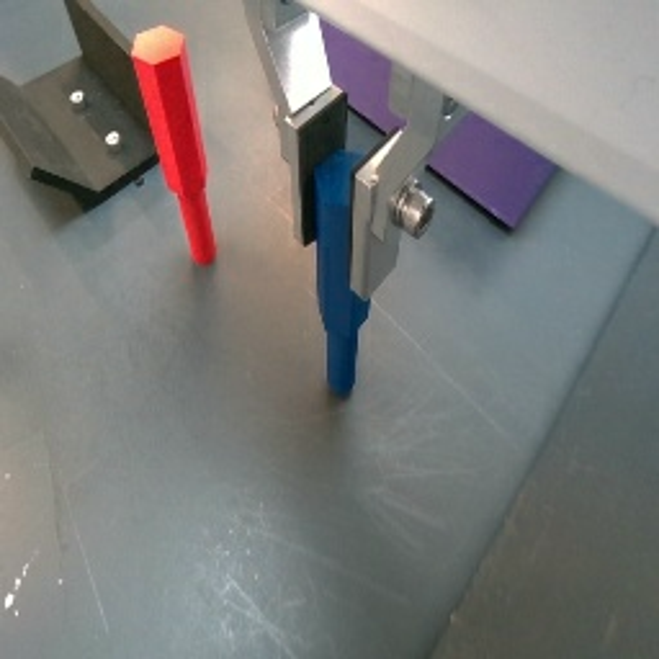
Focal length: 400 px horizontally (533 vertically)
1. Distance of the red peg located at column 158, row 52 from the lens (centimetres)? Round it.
about 16 centimetres
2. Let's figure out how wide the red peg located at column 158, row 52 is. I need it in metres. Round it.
about 0.02 metres
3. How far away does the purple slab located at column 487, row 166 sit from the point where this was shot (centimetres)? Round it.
about 25 centimetres
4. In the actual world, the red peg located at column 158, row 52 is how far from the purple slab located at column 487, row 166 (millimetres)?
about 194 millimetres
